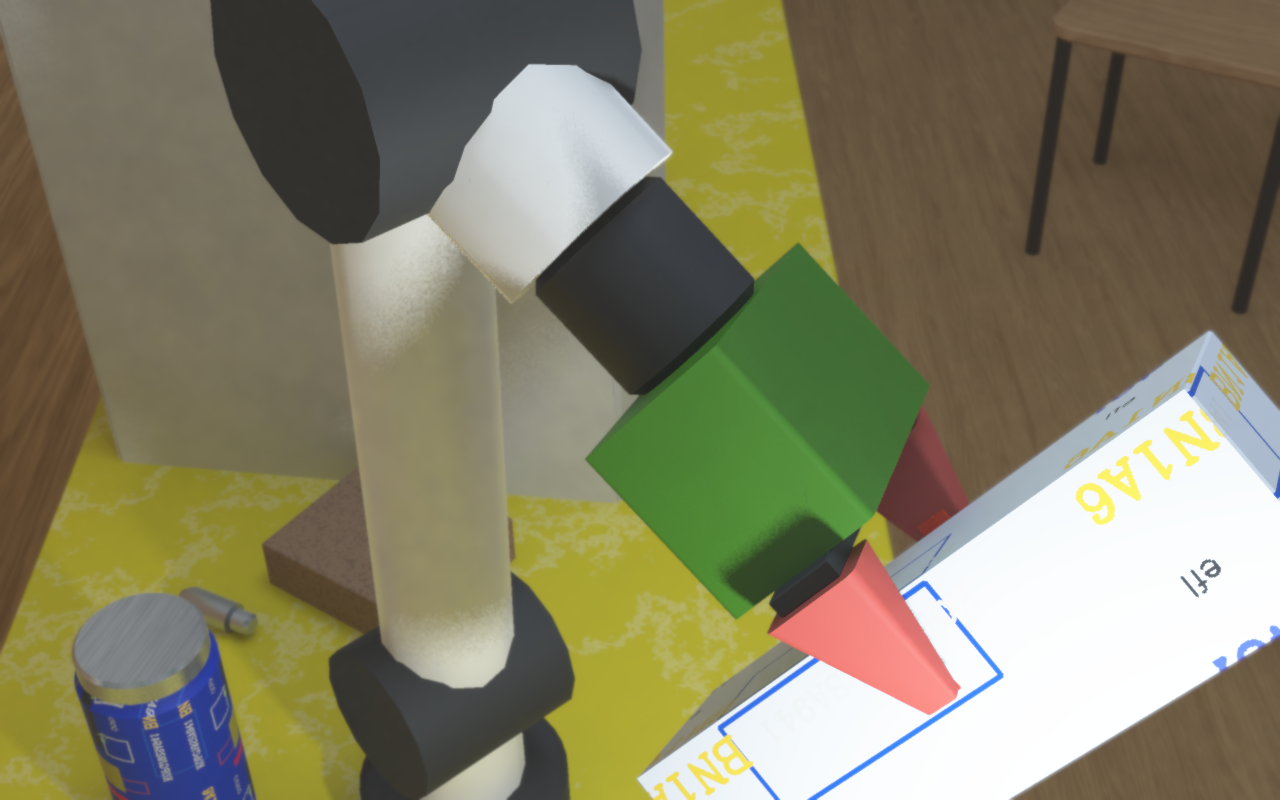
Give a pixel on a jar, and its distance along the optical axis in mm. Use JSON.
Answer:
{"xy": [159, 702], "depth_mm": 792}

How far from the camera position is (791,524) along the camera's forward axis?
442mm

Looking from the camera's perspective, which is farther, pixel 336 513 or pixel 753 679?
pixel 336 513

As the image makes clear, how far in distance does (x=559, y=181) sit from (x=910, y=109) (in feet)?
10.295

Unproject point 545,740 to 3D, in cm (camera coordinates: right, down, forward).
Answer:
(-5.1, 18.5, 89.0)

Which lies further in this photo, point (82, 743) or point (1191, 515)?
point (82, 743)

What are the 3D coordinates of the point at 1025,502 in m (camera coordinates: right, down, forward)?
(0.104, 0.028, 0.442)

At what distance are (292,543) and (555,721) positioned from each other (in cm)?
20.5

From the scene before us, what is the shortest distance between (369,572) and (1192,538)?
649 mm

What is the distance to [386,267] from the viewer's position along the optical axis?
2.067 ft

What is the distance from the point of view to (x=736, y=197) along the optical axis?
4.589 feet

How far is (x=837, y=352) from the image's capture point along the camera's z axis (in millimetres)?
485

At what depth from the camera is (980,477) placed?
2543mm

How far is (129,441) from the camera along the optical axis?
112.3 cm

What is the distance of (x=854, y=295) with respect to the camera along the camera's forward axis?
2.939 m

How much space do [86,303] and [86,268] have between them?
2.8 cm

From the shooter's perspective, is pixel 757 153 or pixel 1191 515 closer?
pixel 1191 515

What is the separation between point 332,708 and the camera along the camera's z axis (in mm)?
956
